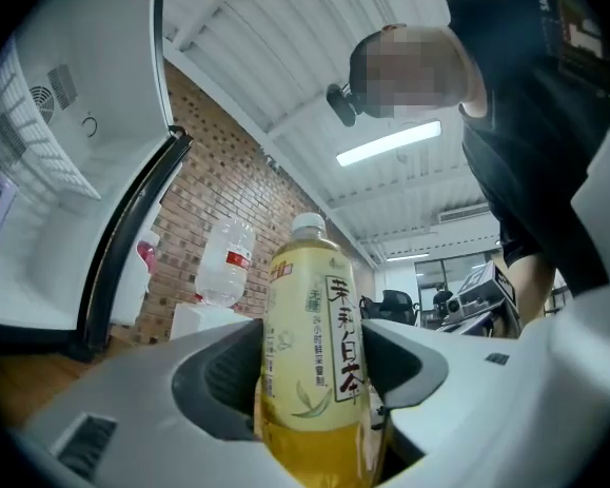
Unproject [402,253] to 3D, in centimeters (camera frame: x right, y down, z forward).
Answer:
(317.9, 32.7, 468.9)

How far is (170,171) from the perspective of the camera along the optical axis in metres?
0.257

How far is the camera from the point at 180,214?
862 mm

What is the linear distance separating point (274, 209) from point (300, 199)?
0.555 meters

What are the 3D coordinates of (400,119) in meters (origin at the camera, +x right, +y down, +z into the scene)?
(1.115, -1.443, 1.382)

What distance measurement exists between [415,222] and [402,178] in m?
1.750

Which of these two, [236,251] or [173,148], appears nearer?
[173,148]

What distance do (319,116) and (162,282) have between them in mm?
2133

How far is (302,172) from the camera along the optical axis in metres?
2.377

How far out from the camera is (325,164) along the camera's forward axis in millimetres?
2206

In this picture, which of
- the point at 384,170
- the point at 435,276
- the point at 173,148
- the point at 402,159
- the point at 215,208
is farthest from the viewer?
the point at 435,276

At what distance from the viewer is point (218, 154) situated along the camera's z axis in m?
1.120

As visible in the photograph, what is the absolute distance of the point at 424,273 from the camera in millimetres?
4431

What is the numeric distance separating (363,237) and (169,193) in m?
4.099

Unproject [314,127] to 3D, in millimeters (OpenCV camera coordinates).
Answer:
(112, -1430, 1672)

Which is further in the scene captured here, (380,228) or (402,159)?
(380,228)

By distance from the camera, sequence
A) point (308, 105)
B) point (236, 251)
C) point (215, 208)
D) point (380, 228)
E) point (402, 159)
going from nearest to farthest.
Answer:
point (236, 251)
point (215, 208)
point (308, 105)
point (402, 159)
point (380, 228)

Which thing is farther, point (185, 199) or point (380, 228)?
point (380, 228)

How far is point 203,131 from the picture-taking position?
3.286 feet

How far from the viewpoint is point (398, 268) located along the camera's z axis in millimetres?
4714

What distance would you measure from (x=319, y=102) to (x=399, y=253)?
4.877 meters

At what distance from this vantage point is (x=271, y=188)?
5.282 feet

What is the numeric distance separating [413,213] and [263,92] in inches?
132.81
